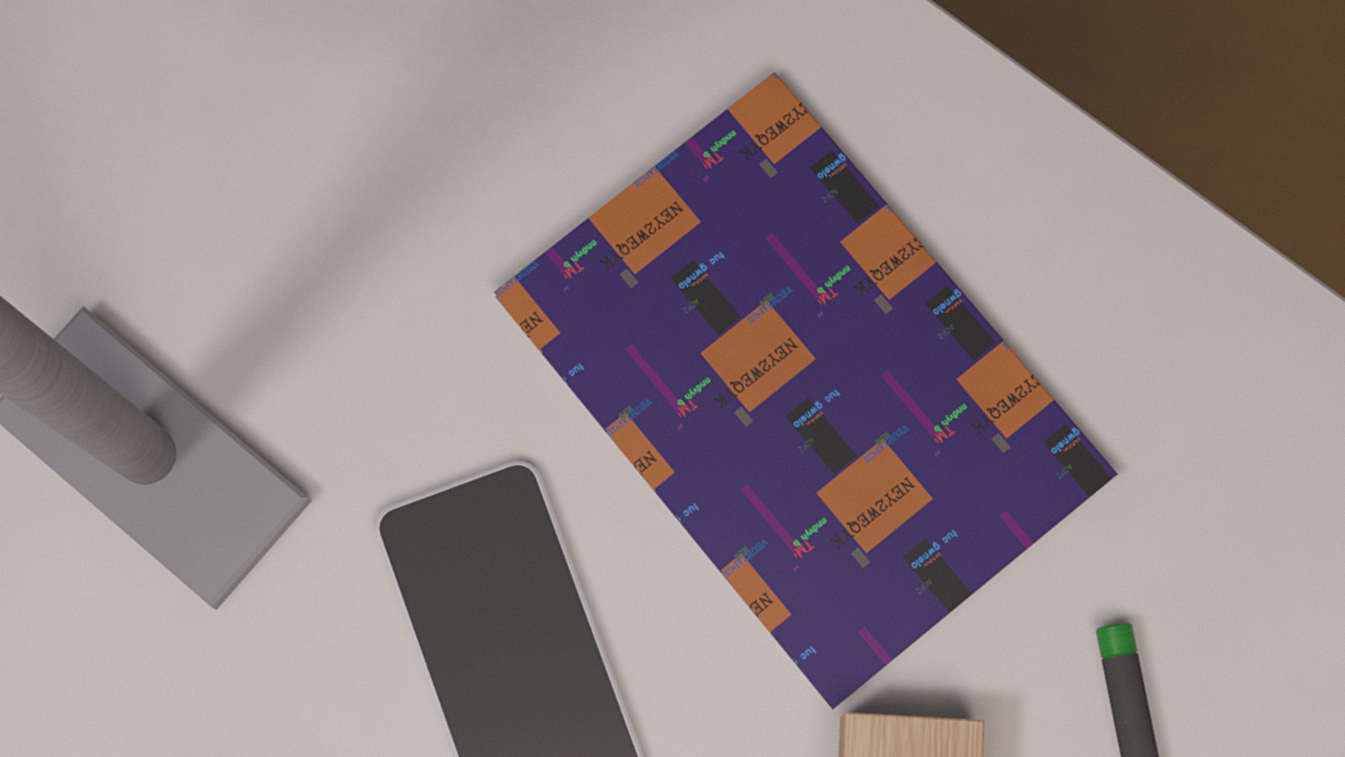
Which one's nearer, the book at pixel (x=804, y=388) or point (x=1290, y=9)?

book at pixel (x=804, y=388)

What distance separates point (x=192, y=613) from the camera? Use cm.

104.3

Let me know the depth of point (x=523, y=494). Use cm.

104.4

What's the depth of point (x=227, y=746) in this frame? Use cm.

103.3

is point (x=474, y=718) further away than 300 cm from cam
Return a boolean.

false

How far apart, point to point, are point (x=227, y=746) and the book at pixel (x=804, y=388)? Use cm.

28.2

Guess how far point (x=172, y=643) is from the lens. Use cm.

104.1

